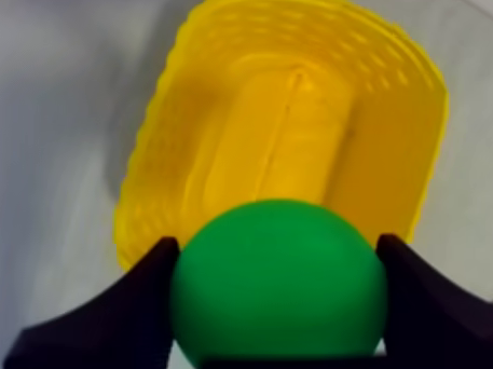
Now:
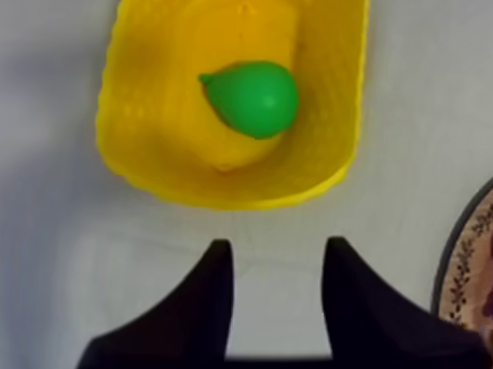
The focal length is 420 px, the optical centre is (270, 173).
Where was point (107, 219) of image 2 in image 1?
[109, 269]
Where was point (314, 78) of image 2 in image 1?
[357, 177]
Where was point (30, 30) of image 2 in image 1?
[54, 40]
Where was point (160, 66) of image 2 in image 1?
[194, 126]
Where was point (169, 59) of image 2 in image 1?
[205, 119]
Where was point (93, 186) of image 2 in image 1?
[99, 232]
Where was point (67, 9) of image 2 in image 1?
[99, 25]
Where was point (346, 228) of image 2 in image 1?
hidden
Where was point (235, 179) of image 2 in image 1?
hidden
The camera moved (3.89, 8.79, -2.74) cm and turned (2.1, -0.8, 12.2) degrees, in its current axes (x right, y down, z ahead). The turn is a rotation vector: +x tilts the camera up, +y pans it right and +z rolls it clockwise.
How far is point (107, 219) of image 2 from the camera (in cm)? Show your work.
Match in image 1: (109, 269)
Lens distortion: too large to triangulate
Depth by eye ≈ 39.3 cm
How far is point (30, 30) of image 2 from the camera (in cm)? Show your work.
Match in image 1: (54, 40)
Lens distortion: too large to triangulate
Depth by eye ≈ 38.8 cm
